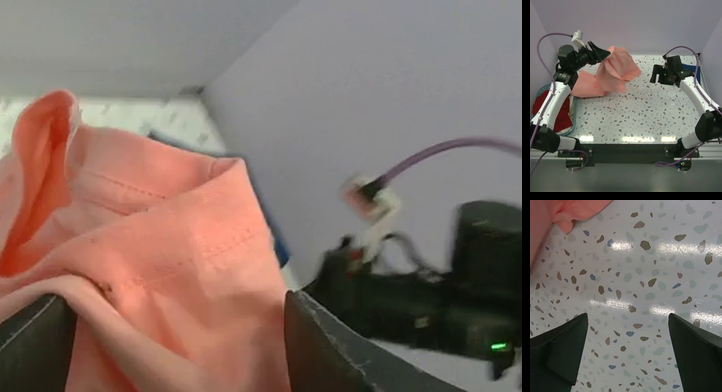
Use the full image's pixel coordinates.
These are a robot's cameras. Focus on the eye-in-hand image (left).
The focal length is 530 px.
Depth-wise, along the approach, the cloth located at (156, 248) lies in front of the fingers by 10 millimeters.
